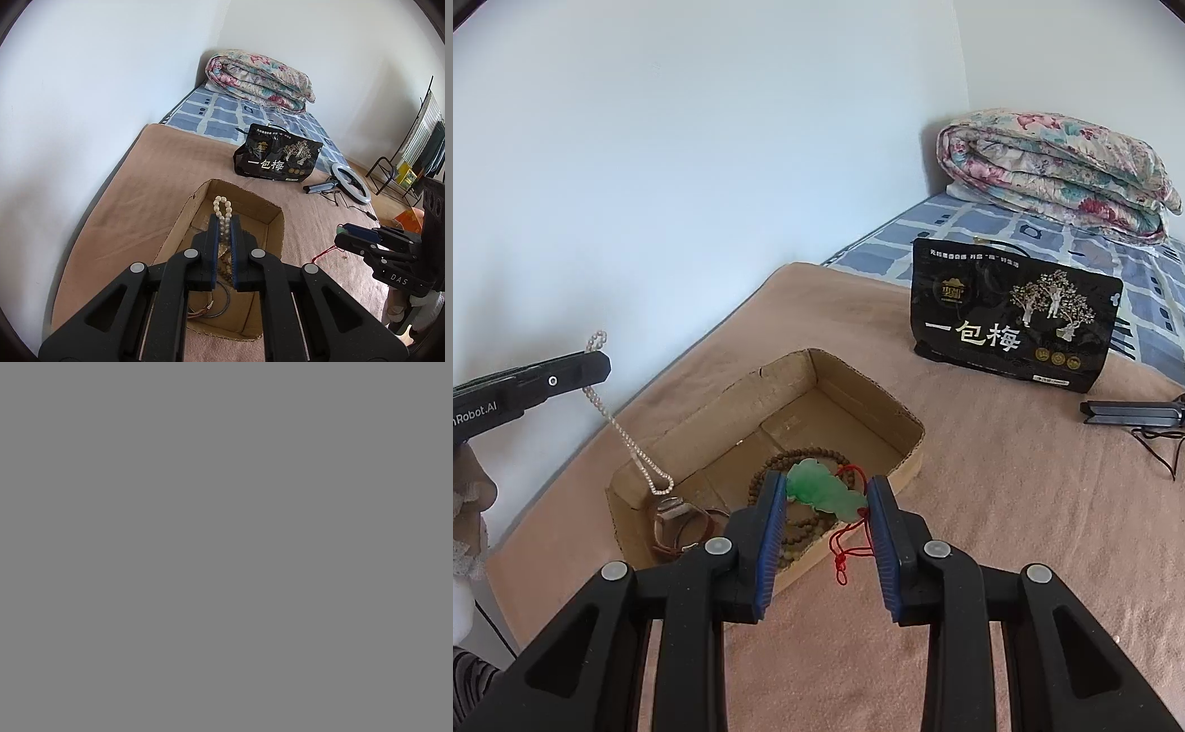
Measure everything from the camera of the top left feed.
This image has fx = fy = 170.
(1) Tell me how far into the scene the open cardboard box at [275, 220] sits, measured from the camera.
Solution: About 13.6 inches.
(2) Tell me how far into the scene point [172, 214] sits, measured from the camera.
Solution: About 12.9 inches.
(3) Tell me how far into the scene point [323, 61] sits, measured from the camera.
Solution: About 42.9 inches.
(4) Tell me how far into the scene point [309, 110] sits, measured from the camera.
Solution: About 56.7 inches.
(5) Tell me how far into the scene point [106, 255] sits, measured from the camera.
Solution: About 8.9 inches.
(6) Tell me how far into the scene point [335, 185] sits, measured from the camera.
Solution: About 21.7 inches.
